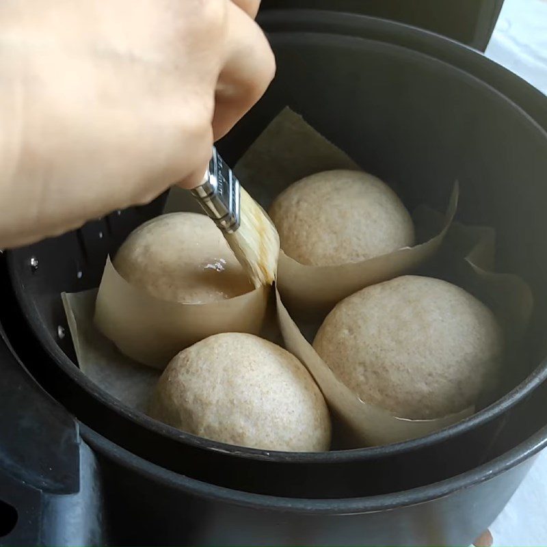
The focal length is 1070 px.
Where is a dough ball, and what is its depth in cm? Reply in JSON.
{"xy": [413, 347], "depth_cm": 42.1}
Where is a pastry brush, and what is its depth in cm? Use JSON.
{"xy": [239, 221], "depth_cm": 42.5}
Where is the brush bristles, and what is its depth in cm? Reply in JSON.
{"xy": [255, 242], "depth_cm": 43.8}
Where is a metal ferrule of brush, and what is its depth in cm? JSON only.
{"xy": [220, 194], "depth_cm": 40.4}
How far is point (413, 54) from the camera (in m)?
0.481
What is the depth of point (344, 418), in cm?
42.2
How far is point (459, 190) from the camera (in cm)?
50.5
